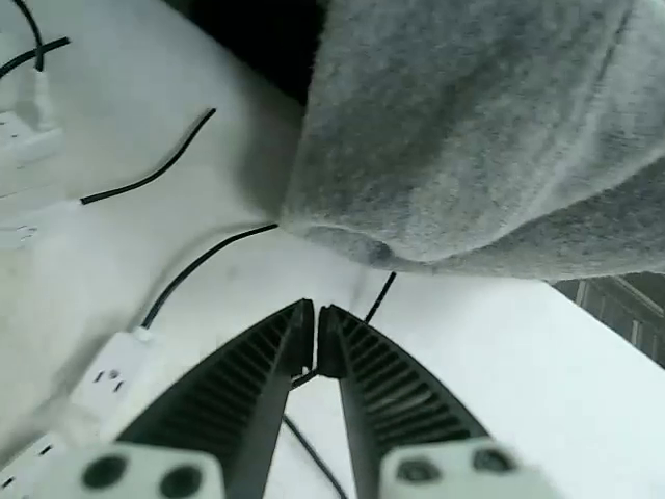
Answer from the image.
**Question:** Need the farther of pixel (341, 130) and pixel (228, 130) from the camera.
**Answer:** pixel (228, 130)

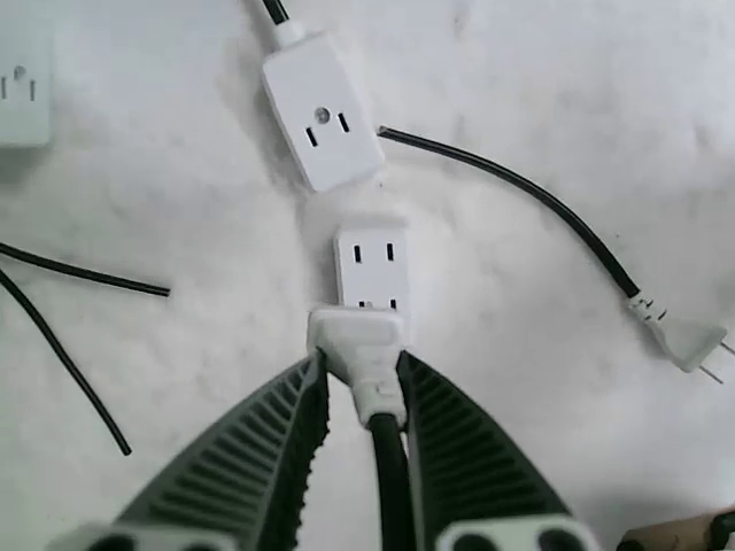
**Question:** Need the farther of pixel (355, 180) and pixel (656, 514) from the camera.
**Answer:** pixel (656, 514)

